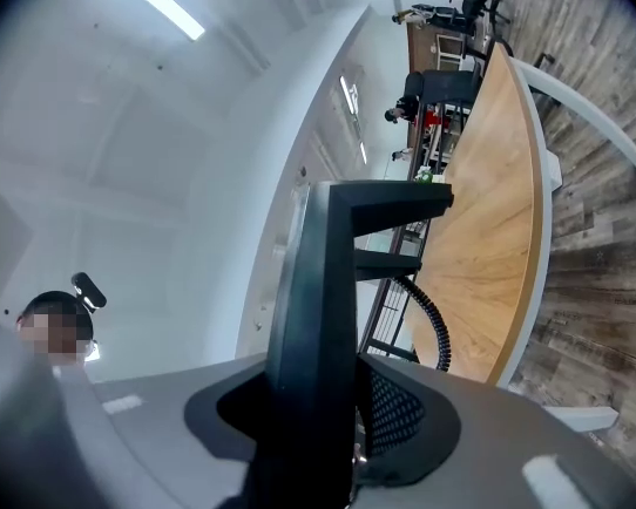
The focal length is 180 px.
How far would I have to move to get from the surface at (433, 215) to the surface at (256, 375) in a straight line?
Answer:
17 centimeters
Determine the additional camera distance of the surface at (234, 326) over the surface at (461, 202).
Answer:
111 centimeters
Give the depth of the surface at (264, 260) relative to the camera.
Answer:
177 centimeters
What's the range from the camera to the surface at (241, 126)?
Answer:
202 centimeters
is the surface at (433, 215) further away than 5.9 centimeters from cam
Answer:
yes
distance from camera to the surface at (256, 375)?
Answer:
7 centimeters
